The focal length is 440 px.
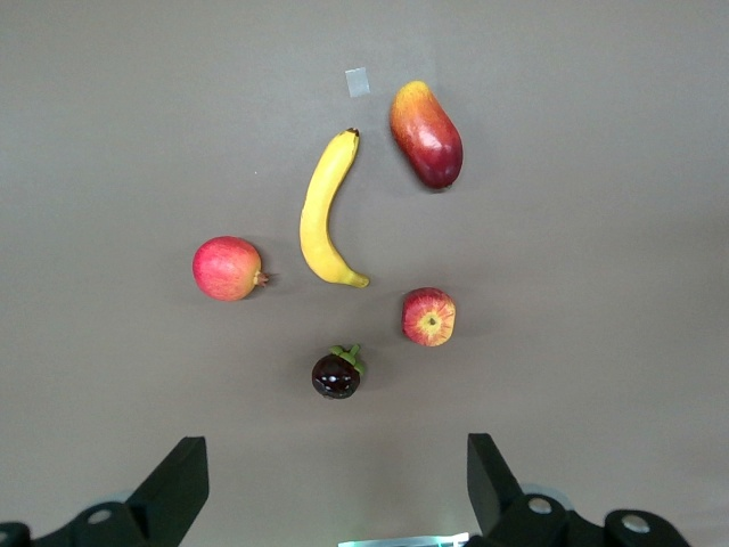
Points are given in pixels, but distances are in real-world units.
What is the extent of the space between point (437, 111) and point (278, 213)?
22.5 centimetres

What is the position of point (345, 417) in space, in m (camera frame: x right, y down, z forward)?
(-0.031, 0.194, 0.614)

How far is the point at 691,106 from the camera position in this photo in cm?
52.0

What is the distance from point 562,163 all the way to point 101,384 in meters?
0.670

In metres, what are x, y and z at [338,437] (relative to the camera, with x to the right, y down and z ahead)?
(-0.041, 0.223, 0.621)

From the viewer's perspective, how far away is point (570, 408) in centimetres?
61.0

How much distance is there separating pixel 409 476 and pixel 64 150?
0.625 metres

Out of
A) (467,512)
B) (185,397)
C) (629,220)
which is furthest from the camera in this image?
(467,512)

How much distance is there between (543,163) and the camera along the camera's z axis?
1.755 ft

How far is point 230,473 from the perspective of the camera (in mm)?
635

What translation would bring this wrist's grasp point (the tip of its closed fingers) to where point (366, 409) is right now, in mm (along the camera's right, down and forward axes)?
(8, 119, 447)

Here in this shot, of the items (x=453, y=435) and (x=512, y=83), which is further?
(x=453, y=435)

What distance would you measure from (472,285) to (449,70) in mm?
261

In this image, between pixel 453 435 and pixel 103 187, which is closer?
pixel 103 187

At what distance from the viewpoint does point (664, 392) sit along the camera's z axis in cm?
60.5

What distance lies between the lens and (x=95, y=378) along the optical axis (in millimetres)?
601

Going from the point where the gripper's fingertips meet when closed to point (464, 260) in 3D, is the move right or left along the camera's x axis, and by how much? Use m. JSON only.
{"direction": "right", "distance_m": 0.133}

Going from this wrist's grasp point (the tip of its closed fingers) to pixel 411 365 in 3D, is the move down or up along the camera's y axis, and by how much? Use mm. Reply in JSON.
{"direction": "down", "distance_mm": 55}

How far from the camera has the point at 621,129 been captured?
526 millimetres

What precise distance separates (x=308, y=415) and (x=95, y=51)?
0.520 m

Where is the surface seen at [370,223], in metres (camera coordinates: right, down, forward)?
(0.003, -0.068, 0.553)

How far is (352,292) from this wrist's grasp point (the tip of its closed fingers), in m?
0.411

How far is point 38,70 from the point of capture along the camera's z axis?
0.511 m

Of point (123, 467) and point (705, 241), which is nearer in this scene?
point (705, 241)

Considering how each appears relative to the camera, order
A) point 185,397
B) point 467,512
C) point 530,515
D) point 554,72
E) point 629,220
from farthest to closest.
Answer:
1. point 467,512
2. point 185,397
3. point 629,220
4. point 554,72
5. point 530,515

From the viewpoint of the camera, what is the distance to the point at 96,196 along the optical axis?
54.4 cm

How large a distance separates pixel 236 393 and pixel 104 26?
474 mm
